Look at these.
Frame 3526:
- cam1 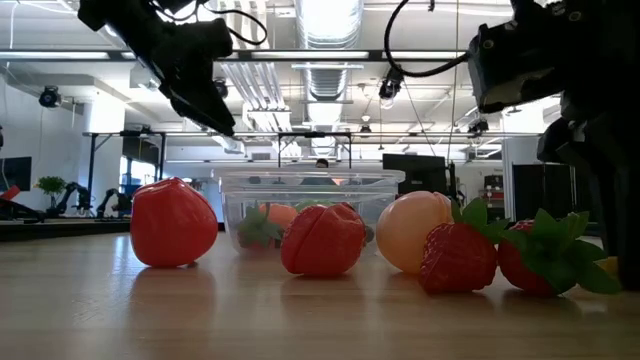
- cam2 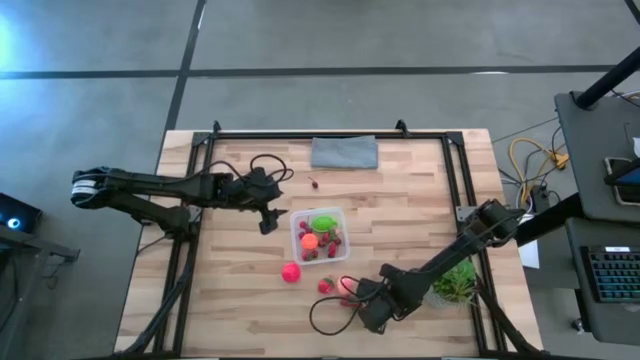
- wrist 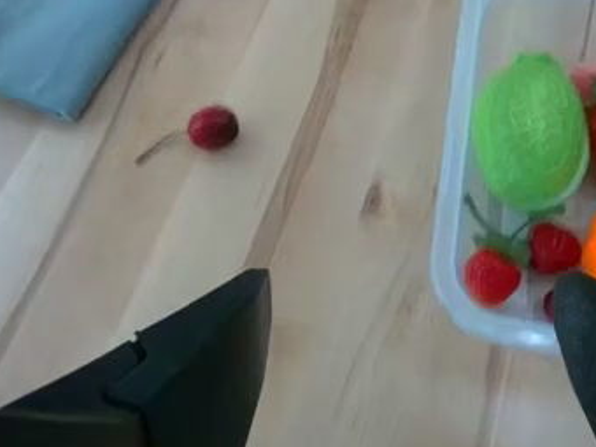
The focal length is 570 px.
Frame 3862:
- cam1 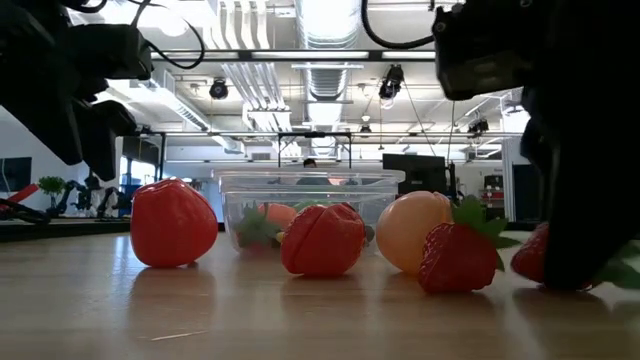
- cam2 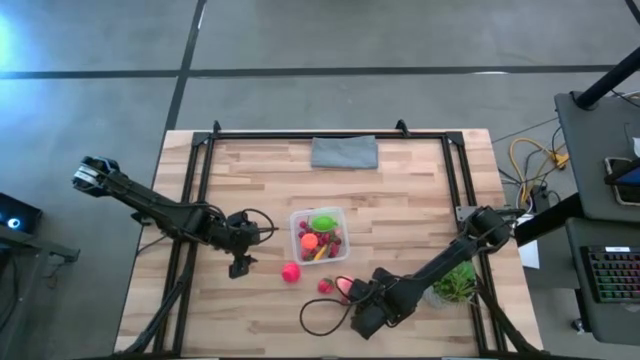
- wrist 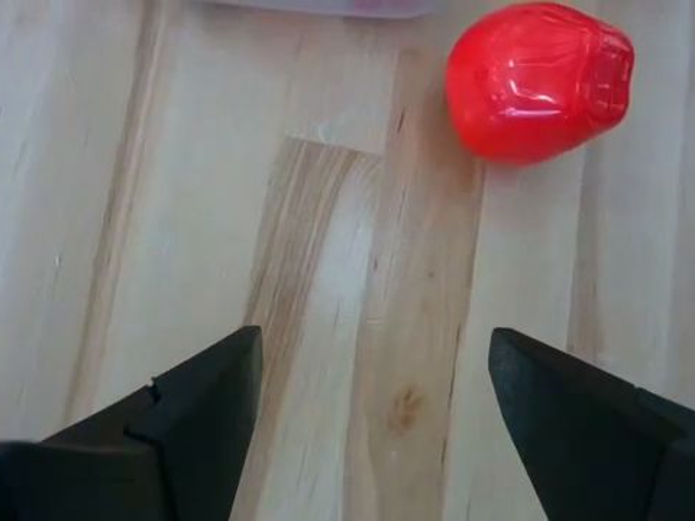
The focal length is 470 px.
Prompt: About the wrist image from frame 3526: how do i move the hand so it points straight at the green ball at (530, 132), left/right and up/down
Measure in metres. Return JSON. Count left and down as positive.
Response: {"left_m": -0.057, "down_m": -0.002}

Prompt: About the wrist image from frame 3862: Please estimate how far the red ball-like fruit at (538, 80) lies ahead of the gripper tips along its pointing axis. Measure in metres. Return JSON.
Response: {"value_m": 0.066}

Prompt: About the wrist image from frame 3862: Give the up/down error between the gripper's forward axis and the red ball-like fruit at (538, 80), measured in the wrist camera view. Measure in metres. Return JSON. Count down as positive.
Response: {"down_m": -0.061}

